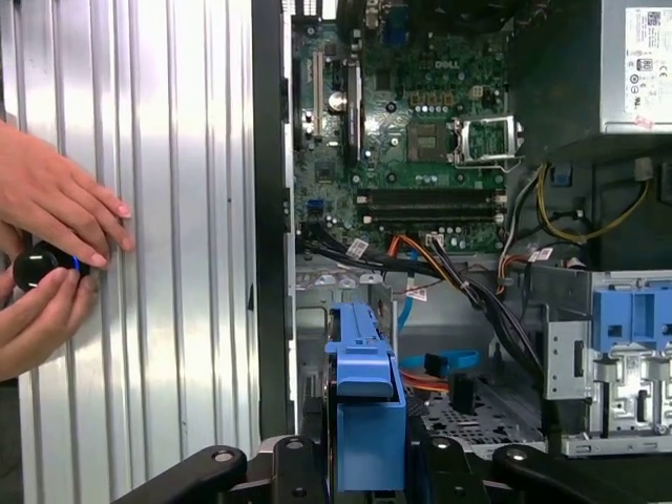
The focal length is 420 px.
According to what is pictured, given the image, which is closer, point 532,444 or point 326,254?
point 532,444

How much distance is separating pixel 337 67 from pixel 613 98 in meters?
0.252

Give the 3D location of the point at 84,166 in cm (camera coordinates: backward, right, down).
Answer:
(-44.8, -27.0, -9.8)

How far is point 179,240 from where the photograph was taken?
1.504ft

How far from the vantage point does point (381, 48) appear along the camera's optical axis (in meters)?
0.440

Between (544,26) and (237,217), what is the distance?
0.356 metres

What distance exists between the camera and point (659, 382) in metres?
0.318

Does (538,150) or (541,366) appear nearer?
(541,366)

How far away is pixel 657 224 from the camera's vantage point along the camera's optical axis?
38.5 centimetres

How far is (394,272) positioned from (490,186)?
0.505ft

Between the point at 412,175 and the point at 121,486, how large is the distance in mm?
476

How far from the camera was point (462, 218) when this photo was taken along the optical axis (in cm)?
44.6

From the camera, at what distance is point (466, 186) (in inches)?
17.76

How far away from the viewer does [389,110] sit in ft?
1.451

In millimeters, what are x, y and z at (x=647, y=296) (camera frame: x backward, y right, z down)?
(-308, 235, 30)

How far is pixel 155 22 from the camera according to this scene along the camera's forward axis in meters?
0.447

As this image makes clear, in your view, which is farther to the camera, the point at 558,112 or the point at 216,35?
the point at 216,35

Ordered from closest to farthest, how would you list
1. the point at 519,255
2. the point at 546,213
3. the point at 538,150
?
the point at 538,150, the point at 519,255, the point at 546,213

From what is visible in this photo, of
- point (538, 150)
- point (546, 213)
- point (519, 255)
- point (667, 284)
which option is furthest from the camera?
point (546, 213)

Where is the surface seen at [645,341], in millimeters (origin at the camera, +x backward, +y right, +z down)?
(-309, 234, 64)

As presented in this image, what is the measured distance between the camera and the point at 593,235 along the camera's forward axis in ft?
1.364

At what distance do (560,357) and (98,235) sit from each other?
1.430 feet

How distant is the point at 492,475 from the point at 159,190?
43.6 centimetres
